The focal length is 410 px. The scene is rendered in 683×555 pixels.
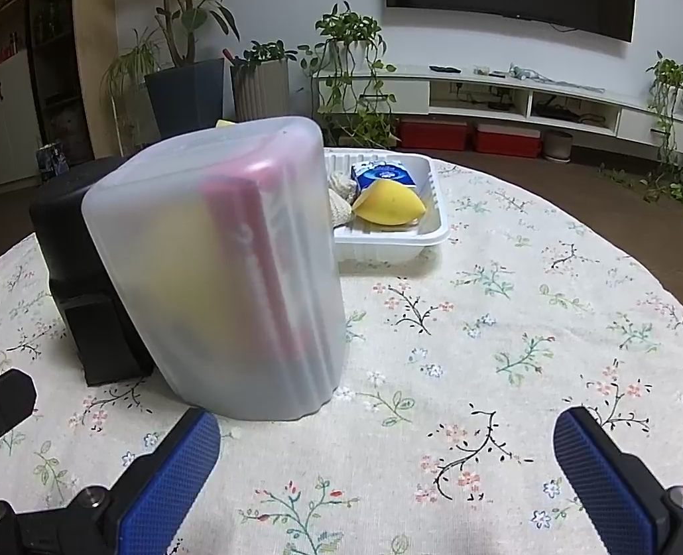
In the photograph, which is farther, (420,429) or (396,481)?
(420,429)

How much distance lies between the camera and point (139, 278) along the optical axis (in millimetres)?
156

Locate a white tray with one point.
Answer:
(424,237)

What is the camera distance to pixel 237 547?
0.136m

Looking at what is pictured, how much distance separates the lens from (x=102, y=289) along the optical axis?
0.192 metres

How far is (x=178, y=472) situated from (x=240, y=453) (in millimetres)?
100

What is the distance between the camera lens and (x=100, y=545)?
49 millimetres

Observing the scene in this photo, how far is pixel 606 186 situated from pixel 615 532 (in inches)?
78.22

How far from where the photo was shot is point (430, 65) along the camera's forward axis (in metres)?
1.844

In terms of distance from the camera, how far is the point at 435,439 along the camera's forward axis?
17.4 centimetres

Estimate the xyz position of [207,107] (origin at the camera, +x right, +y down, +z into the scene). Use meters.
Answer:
(-0.684, -0.847, 1.832)

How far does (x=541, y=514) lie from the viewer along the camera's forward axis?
0.443 feet

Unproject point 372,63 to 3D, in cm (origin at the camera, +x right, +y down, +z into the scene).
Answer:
(12.0, -96.7, 165.3)

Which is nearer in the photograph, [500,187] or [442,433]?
[442,433]

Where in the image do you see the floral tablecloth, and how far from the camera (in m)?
(451,399), 0.193 m

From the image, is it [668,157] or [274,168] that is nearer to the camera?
[274,168]

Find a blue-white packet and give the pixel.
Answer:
(384, 175)

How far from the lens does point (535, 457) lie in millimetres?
159

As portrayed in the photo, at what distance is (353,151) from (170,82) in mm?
1617

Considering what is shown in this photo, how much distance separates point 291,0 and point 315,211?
82.35 inches
